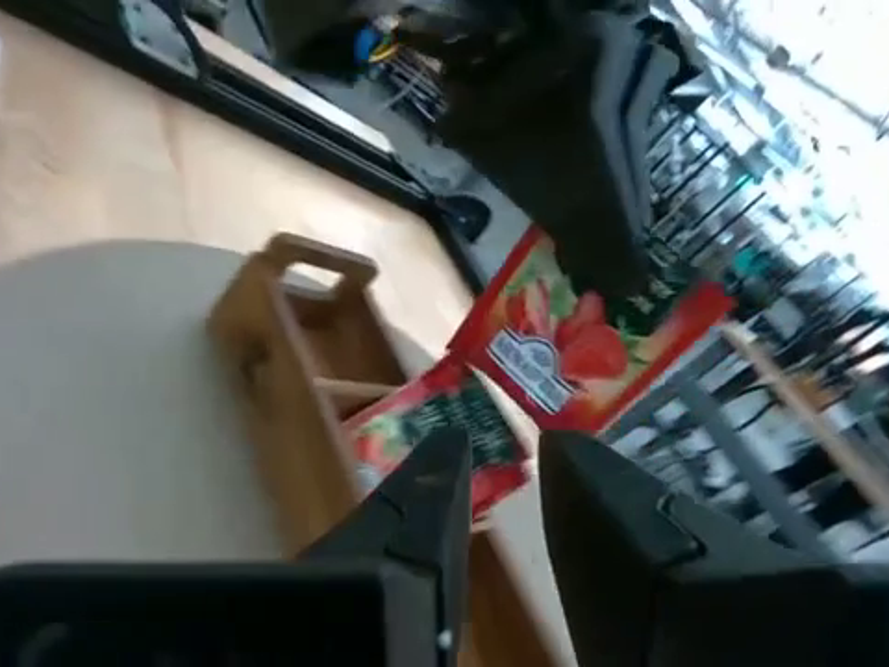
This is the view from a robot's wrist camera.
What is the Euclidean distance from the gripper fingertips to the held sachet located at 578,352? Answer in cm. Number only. 10.4
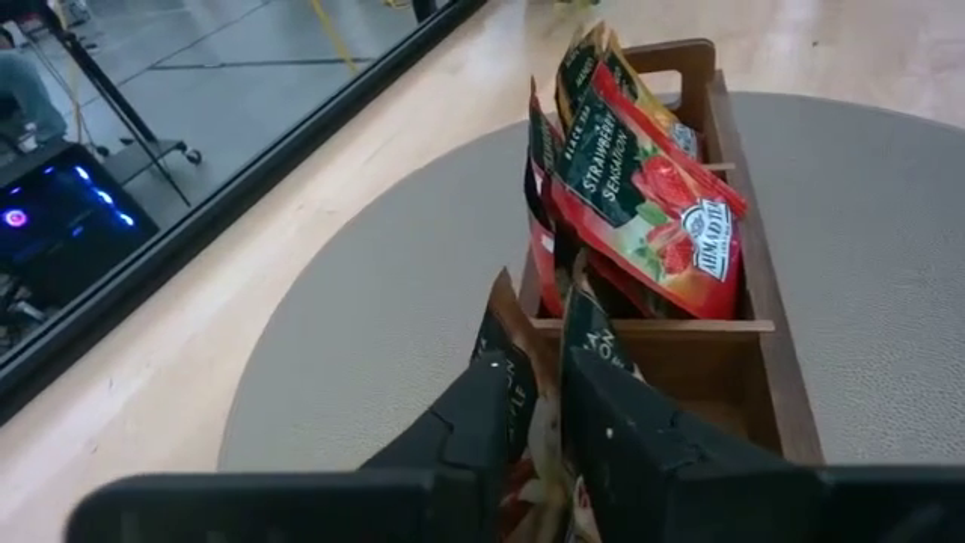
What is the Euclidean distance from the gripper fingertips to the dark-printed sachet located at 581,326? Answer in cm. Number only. 1.4
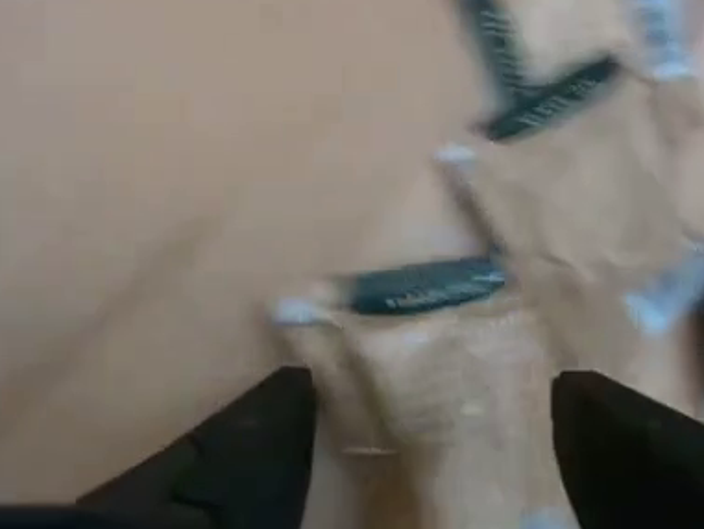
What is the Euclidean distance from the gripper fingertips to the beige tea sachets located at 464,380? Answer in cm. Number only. 0.6
